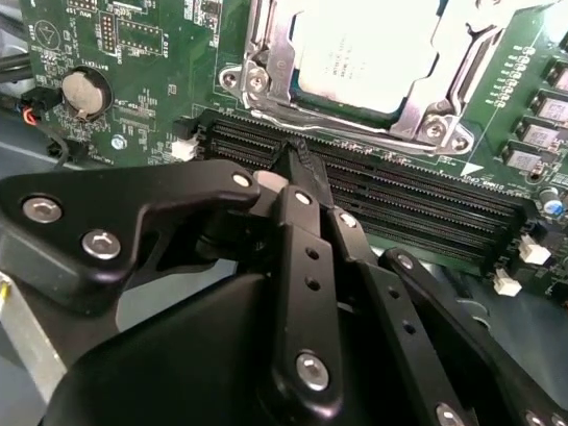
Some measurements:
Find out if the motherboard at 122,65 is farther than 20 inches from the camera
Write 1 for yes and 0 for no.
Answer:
0
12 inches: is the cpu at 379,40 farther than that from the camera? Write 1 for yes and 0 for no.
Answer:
0
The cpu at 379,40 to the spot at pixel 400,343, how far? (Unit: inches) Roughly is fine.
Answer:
The vector from the cpu at 379,40 to the spot at pixel 400,343 has a length of 4 inches.
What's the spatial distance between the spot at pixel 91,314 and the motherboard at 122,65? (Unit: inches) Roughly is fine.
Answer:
The straight-line distance between the spot at pixel 91,314 and the motherboard at 122,65 is 5 inches.
